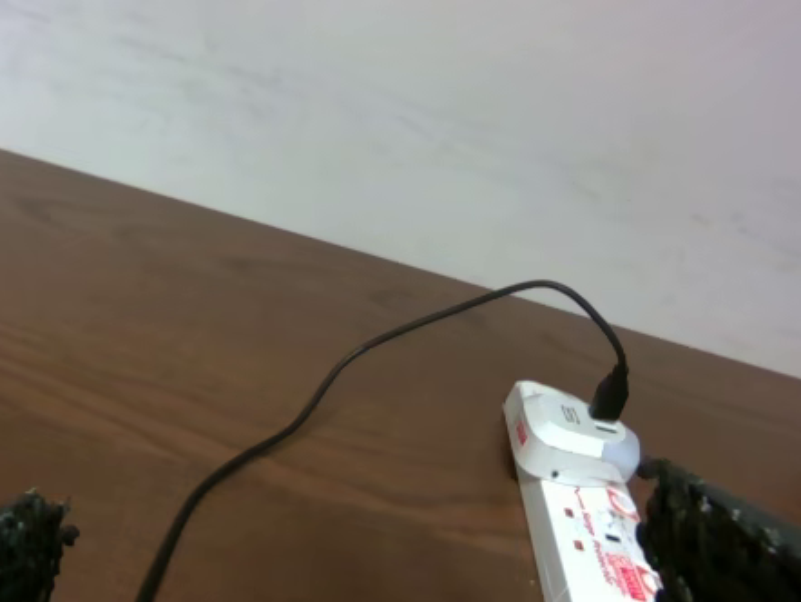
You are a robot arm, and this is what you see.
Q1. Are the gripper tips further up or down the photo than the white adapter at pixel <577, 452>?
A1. The gripper tips are further down in the photo.

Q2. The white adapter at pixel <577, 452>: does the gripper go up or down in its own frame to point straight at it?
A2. You'd move down.

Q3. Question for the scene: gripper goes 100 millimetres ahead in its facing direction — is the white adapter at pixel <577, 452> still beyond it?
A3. yes

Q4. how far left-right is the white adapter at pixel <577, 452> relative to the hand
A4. Around 5.3 inches to the right.

